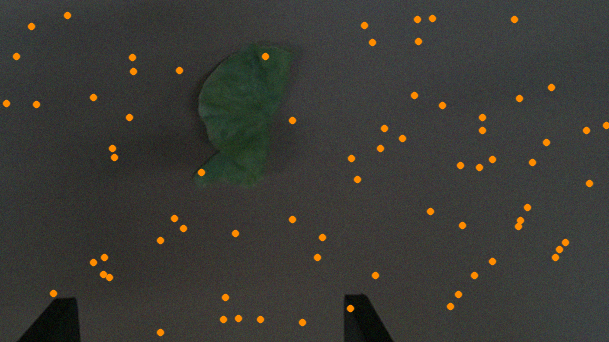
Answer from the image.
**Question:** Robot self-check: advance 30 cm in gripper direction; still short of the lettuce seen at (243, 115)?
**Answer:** No.

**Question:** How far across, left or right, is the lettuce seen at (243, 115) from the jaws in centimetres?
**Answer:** Maybe 1.3 cm right.

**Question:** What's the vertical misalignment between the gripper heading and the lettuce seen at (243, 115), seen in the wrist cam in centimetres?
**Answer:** A correction of 5.3 cm up.

